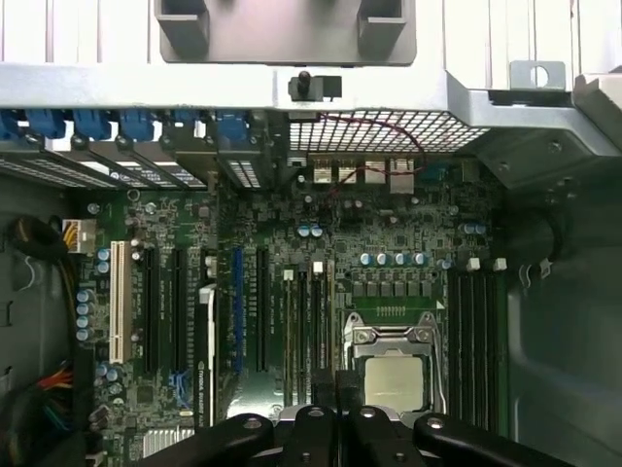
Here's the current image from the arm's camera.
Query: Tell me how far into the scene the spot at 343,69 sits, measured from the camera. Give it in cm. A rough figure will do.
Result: 14 cm
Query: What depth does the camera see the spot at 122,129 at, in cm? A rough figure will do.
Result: 17 cm
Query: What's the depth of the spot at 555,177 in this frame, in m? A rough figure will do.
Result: 0.21 m
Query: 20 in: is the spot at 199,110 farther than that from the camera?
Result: Nope
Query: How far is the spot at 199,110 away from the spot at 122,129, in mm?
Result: 35 mm
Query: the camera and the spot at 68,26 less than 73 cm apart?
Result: Yep
